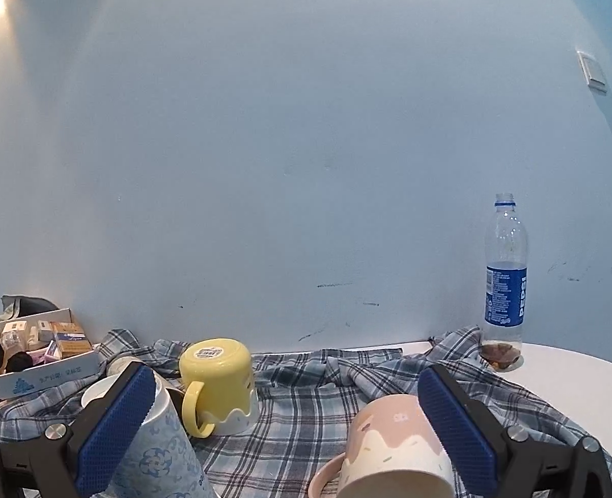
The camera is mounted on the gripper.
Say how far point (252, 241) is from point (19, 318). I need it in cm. 50.9 cm
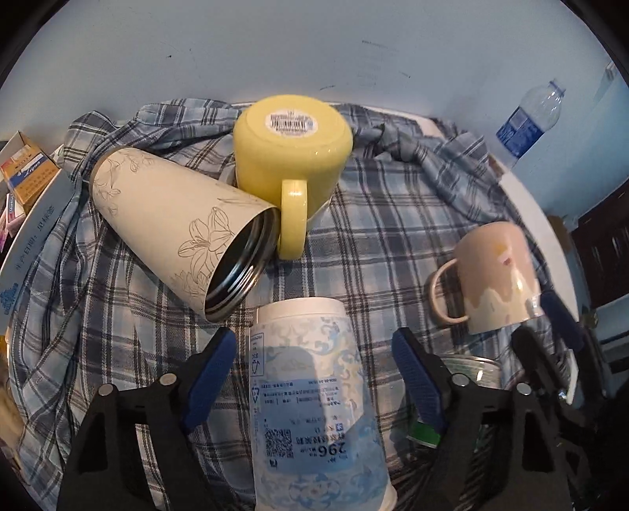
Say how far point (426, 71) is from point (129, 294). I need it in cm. 48.8 cm
